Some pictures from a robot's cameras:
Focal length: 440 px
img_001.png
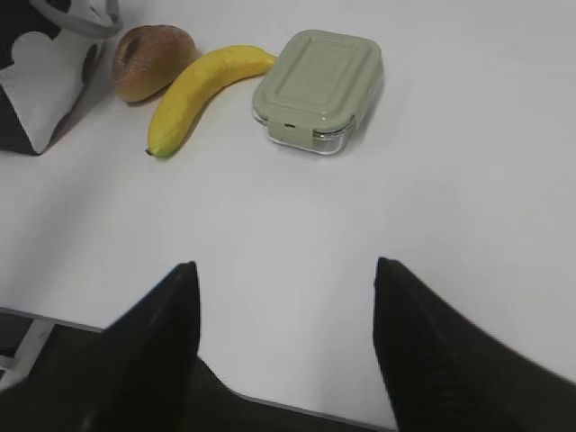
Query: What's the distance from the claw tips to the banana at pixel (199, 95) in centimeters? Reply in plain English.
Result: The fingertips are 40.2 cm from the banana at pixel (199, 95).
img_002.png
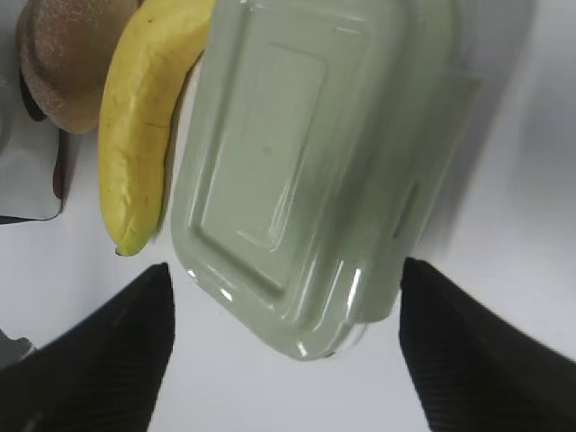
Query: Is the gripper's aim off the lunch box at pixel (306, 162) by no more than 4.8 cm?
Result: yes
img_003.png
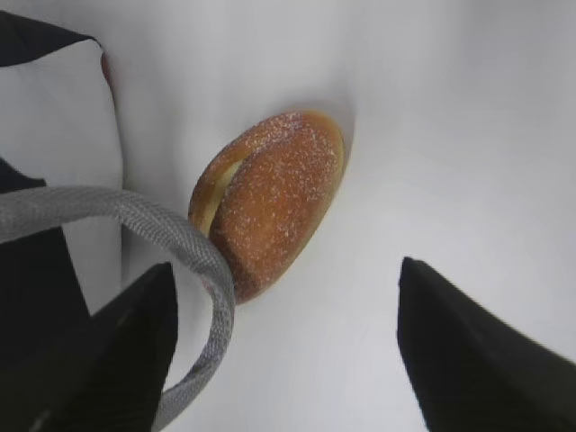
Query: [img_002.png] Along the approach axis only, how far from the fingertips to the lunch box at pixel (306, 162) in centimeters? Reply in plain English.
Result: Close to 4.0 cm.
